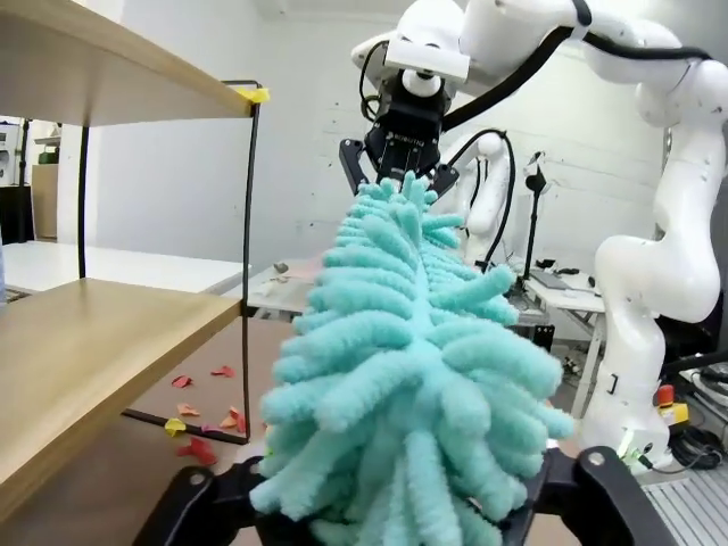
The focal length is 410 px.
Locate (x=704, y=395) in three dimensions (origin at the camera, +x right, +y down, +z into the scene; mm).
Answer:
(742, 227, 685)

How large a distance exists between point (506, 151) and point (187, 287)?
4.140 feet

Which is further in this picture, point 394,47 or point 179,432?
point 179,432

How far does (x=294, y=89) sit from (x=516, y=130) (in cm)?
179.3

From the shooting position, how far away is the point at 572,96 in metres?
2.839

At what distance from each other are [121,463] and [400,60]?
1.532 ft

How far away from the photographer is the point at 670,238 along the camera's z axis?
1.649ft

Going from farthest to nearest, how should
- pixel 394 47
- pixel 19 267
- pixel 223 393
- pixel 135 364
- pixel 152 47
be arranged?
pixel 19 267, pixel 223 393, pixel 394 47, pixel 135 364, pixel 152 47

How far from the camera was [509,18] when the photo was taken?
343 mm

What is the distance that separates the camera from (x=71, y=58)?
13.3cm

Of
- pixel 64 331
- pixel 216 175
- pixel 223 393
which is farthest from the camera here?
pixel 216 175

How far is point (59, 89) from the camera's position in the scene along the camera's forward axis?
0.180m

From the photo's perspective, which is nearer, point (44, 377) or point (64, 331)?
point (44, 377)

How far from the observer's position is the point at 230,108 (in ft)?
0.965

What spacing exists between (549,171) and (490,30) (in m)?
3.018

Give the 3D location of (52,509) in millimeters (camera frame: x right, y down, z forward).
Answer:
(-279, 188, 243)

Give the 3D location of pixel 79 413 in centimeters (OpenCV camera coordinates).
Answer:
(-13.7, 5.6, 15.2)

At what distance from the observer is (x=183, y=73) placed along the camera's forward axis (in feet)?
0.673

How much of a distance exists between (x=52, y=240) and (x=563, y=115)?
3576mm

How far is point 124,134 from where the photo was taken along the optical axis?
5.105 ft

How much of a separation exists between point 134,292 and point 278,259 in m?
2.978

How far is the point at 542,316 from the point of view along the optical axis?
1.659m

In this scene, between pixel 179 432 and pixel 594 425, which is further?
pixel 594 425
